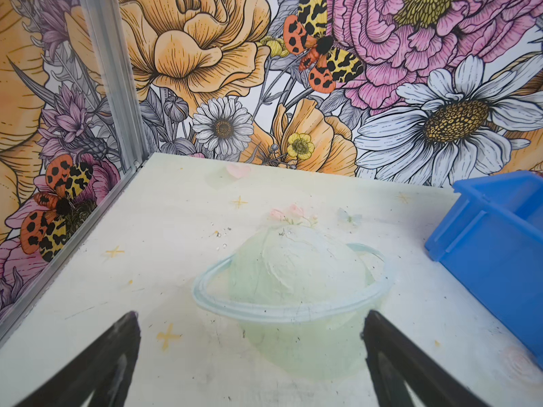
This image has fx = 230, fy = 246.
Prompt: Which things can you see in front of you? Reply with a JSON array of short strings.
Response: ["pale painted surface", "blue plastic bin", "floral wall covering", "metal frame post", "two dark gripper fingers"]

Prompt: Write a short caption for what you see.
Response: A faded ringed planet painted on a pale surface, backed by bold flowers.

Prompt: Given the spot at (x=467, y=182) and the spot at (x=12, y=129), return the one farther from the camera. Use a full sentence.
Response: Between the spot at (x=467, y=182) and the spot at (x=12, y=129), the object deeper in the scene is the spot at (x=467, y=182).

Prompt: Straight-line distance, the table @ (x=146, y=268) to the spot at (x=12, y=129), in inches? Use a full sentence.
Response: Going straight from the table @ (x=146, y=268) to the spot at (x=12, y=129) covers 8.5 inches.

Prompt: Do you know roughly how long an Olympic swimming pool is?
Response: 50 metres

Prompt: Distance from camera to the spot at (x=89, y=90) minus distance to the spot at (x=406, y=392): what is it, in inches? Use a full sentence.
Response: The extra depth of the spot at (x=89, y=90) over the spot at (x=406, y=392) is 10.3 inches.

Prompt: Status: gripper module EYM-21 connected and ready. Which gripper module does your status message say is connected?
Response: The connected gripper module is EYM-21.

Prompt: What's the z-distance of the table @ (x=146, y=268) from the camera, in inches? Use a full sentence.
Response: The distance from the camera to the table @ (x=146, y=268) comes out to 11.0 inches.

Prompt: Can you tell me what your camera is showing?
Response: Your two dark gripper fingers are over a pale surface painted with a faded green ringed planet, with a blue plastic bin to the right and a colourful floral pattern behind.

